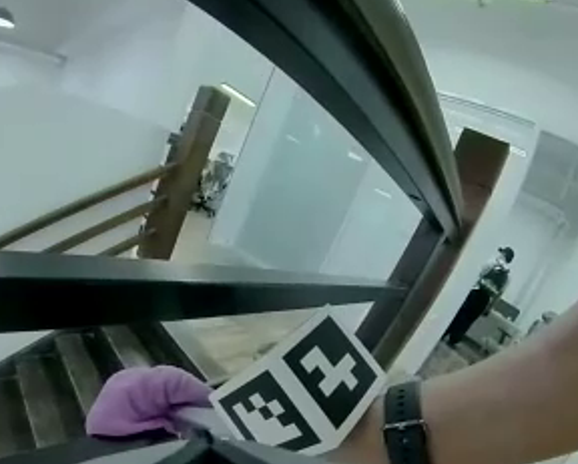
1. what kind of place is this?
an indoor stairwell in an office-like space
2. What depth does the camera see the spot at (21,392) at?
0.96 meters
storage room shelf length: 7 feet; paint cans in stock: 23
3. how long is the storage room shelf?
7 feet
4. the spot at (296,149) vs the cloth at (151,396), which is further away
the spot at (296,149)
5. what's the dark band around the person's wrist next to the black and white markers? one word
watch
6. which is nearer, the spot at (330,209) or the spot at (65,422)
the spot at (65,422)
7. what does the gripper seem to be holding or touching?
a purple cloth
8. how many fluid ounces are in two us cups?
there are 16 fluid ounces in two us cups.
